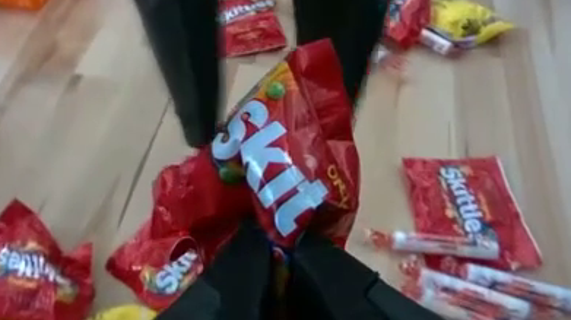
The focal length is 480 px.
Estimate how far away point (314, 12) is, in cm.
13.6
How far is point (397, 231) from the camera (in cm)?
30.2
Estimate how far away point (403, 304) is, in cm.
6.6
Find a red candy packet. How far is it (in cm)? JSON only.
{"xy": [19, 284], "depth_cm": 26.8}
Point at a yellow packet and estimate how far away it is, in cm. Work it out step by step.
Pixel: (468, 24)
Edges: (432, 7), (492, 37)
Apparent size = sqrt((492 - 432)**2 + (37 - 7)**2) = 67 px
Actual size ~ 5.8 cm
Distance from the camera = focal length * actual size / apparent size = 480 * 5.8 / 67 = 41.6 cm
